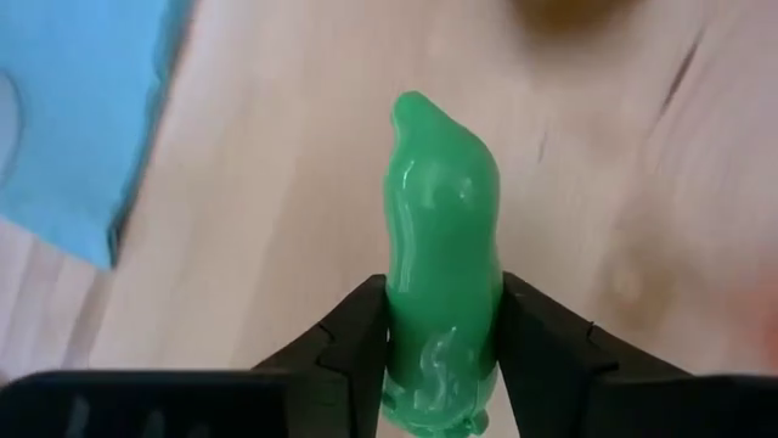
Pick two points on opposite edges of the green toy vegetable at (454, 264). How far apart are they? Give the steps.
Real size ~ 2.4 cm
Edge pixels: (392, 264), (499, 265)
Size in the image = sqrt((499 - 392)**2 + (265 - 264)**2) = 107 px
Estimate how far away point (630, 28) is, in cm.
15.0
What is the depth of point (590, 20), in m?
0.154
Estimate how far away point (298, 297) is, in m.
0.186
